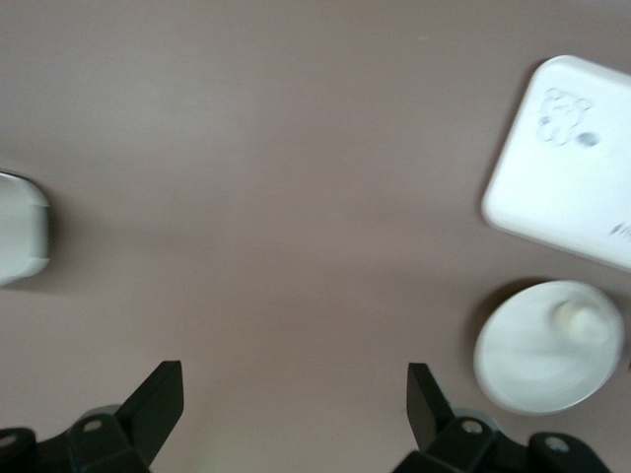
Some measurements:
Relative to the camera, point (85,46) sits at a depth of 45.9 cm.
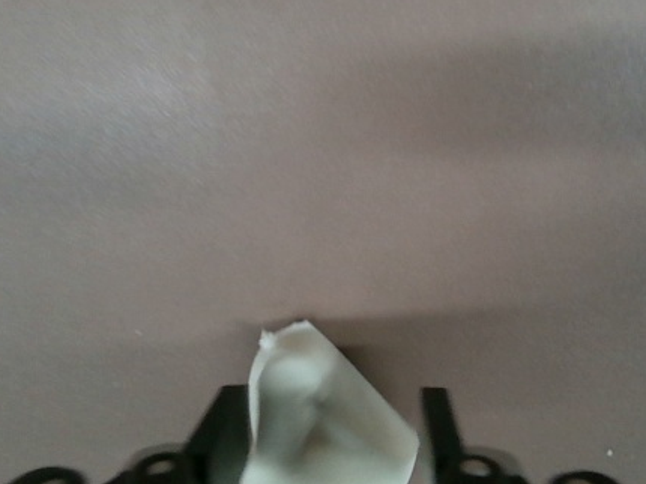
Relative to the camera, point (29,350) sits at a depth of 20.1 cm.
